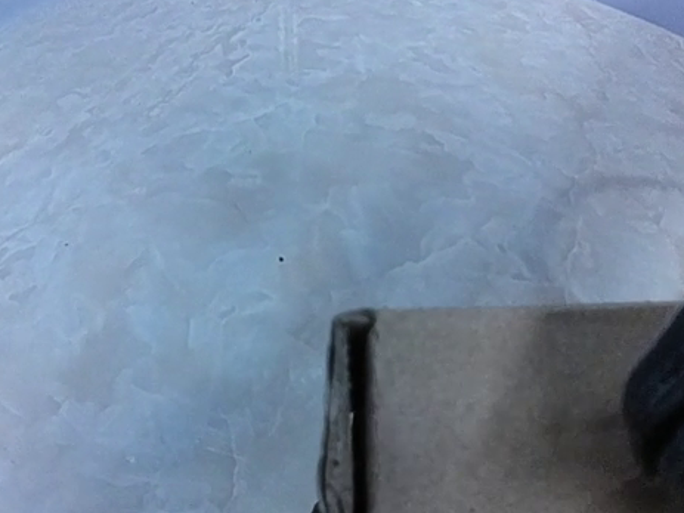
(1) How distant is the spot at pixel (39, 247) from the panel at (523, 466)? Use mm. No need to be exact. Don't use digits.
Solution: one hundred ninety-nine millimetres
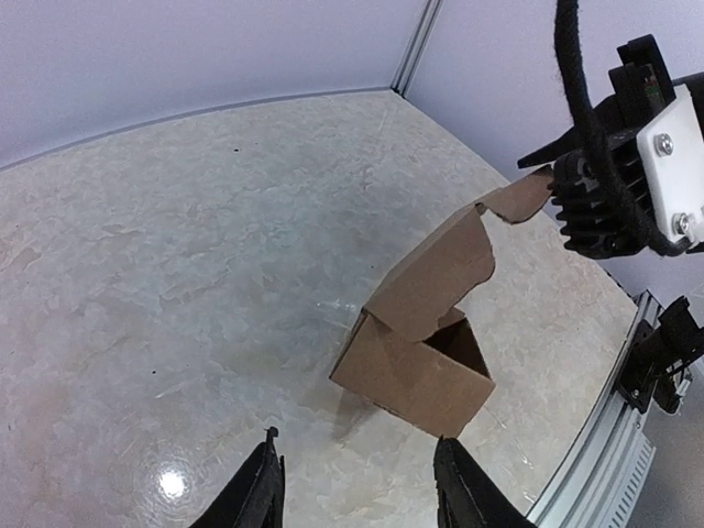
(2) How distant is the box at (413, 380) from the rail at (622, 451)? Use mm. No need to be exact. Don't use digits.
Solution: three hundred sixty-six millimetres
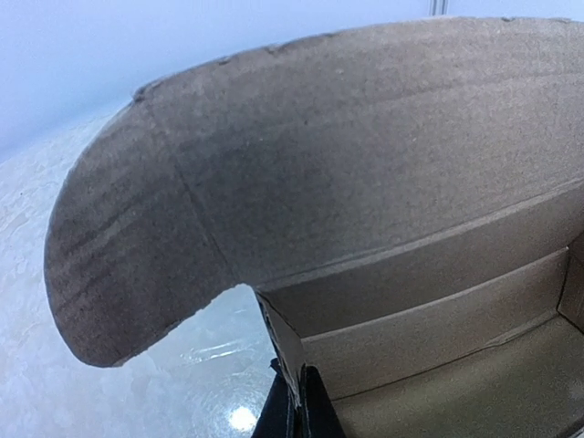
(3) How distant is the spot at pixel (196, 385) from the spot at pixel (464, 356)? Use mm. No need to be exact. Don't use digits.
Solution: one hundred sixty-five millimetres
